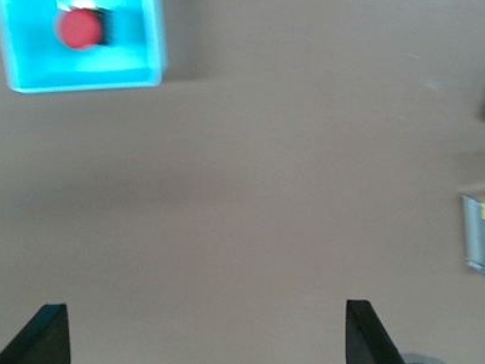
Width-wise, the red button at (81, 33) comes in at 40 mm.
